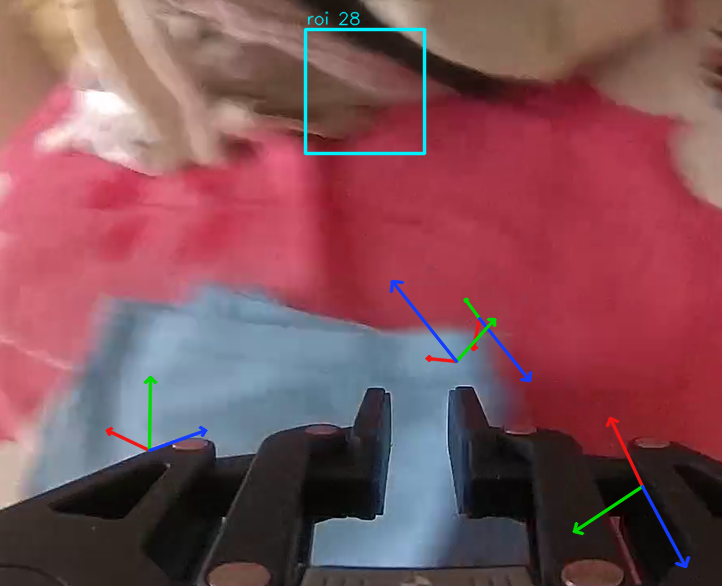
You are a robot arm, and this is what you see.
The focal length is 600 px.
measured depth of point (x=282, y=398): 8.9 inches.
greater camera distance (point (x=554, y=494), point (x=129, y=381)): Point (x=129, y=381).
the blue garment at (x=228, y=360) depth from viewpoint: 10.0 inches.
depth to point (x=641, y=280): 8.5 inches.
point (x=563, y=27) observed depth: 10.7 inches.
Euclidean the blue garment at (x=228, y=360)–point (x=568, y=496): 7.8 inches.
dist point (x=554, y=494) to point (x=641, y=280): 6.5 inches.
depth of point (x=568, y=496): 2.9 inches.
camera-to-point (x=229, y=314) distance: 10.8 inches.
